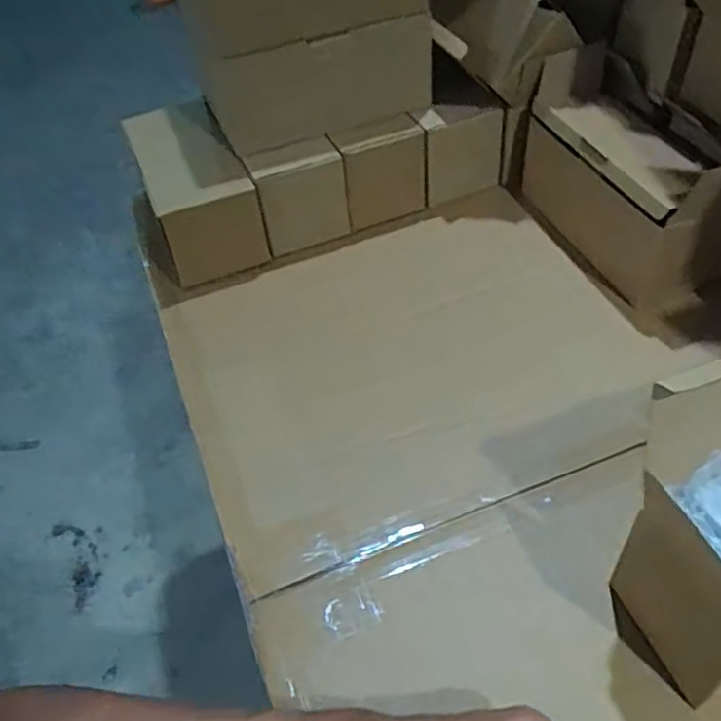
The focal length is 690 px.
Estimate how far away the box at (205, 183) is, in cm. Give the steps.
Edge pixels: (171, 107), (231, 275)
True span ≈ 19.0 cm
Span in pixels = √((231 - 171)² + (275 - 107)²) = 178 px
Depth = focal length × true span / span in pixels = 690 × 19.0 / 178 = 73.7 cm
